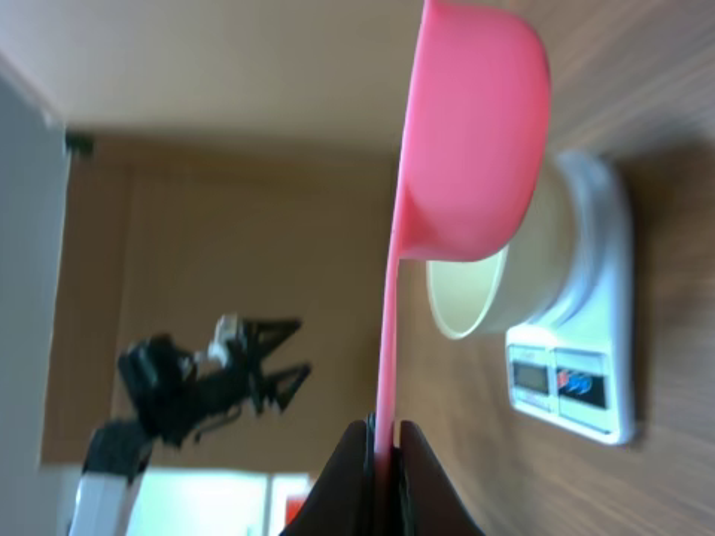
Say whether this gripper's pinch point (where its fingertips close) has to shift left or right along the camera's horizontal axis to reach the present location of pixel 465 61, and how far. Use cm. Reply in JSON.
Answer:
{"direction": "right", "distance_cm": 2.2}

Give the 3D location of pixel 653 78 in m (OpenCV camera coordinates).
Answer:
(0.208, -0.134, 0.325)

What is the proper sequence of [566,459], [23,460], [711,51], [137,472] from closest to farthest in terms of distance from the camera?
[711,51] < [566,459] < [137,472] < [23,460]

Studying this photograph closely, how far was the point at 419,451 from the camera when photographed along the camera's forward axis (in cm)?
7.7

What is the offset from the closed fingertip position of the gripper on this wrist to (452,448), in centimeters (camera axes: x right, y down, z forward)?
(12.3, 21.0, 55.1)

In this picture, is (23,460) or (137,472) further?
(23,460)

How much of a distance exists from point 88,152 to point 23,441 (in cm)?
277.1

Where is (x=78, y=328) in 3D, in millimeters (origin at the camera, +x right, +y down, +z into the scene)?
(-602, 130, 1075)

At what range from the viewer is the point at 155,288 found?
3.620 ft

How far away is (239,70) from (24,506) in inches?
133.27

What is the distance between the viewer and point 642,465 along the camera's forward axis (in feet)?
0.996

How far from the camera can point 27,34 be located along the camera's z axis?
74.7 cm

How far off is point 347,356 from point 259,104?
0.589m

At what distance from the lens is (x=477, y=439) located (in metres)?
0.565

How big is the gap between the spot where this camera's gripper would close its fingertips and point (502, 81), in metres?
0.092

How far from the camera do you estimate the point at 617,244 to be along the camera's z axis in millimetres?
321

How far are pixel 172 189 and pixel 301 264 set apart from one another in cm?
33.6

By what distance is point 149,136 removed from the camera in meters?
1.085

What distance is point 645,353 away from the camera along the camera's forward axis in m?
0.310

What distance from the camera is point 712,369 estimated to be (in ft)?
0.846

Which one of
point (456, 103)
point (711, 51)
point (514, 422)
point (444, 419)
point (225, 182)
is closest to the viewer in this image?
point (456, 103)

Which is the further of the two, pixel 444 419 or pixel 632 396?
pixel 444 419

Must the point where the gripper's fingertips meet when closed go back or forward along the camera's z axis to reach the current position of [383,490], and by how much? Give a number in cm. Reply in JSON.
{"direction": "back", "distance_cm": 2.1}

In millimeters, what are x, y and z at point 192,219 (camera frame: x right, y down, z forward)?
(-372, -110, 1121)

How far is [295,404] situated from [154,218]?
0.529 m

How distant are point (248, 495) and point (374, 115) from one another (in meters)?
2.429

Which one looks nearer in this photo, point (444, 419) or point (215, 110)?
point (444, 419)
